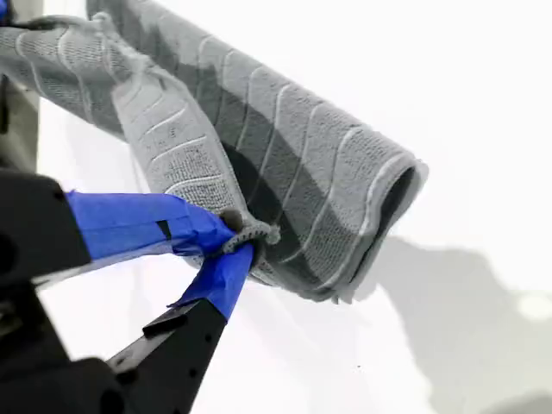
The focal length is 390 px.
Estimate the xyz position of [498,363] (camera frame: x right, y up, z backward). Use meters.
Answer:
(0.096, -0.069, -0.171)

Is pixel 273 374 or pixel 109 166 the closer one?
pixel 273 374

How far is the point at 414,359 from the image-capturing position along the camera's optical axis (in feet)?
0.649

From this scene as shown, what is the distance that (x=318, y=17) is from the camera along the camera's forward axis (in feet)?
0.686

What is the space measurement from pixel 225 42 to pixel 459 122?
0.160 m

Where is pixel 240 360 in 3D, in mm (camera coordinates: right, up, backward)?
(-31, -122, -309)

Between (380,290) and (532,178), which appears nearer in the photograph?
(532,178)

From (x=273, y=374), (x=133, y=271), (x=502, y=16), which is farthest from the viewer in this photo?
(x=133, y=271)

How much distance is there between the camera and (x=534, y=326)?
159 millimetres

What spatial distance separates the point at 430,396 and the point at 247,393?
0.158 meters

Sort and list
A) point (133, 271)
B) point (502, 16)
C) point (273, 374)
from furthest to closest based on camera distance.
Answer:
point (133, 271) → point (273, 374) → point (502, 16)

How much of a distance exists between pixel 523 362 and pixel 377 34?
16.0cm

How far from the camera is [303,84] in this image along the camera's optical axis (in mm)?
220

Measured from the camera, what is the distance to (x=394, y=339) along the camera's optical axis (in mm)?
206

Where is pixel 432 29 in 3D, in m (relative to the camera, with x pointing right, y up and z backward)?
(0.066, 0.076, -0.169)

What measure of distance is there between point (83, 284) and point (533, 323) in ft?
1.861

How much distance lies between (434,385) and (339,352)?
57mm

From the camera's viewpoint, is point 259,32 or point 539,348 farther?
point 259,32

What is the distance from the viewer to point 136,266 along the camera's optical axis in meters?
0.430

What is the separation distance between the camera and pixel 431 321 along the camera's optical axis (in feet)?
0.623

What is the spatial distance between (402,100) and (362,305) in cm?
11.1

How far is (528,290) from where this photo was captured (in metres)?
0.158

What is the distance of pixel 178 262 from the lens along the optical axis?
361 millimetres
